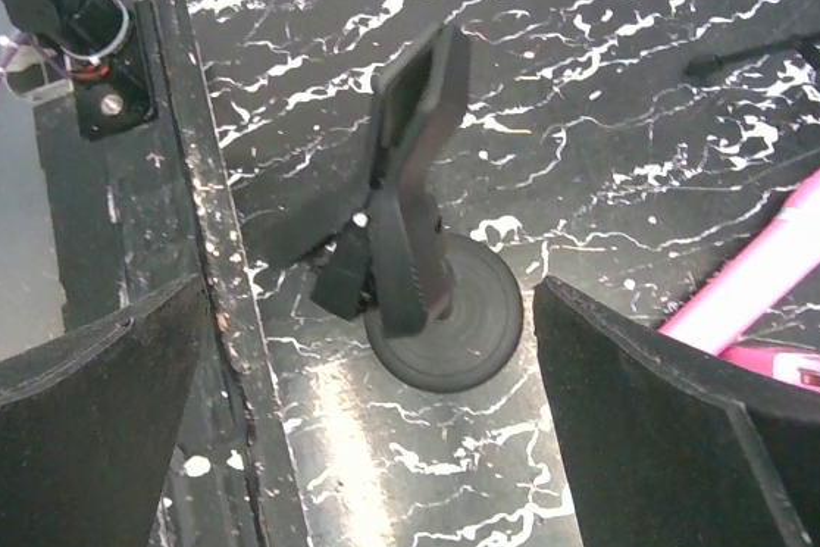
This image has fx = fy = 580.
(1) How far must the arm move sideways so the gripper is aligned with the pink microphone @ (804, 236), in inches?
Solution: right: 10.4
(2) The pink microphone @ (804, 236) is how far from the camera, in inches? Just the number.
Solution: 13.6
